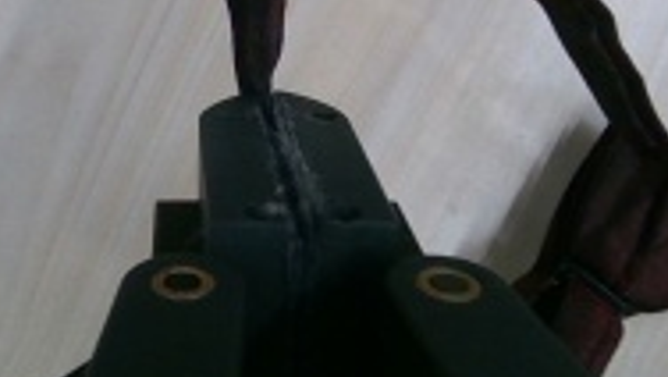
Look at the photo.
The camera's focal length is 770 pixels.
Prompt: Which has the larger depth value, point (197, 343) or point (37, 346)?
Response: Point (37, 346)

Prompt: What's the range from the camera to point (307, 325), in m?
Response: 0.086 metres

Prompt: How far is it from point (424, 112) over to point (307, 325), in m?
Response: 0.155 metres

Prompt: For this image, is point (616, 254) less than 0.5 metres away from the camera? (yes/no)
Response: Yes

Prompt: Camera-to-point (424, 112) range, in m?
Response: 0.234 metres

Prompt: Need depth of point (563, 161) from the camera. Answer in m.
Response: 0.242 metres

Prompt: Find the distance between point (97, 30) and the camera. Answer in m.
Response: 0.216 metres

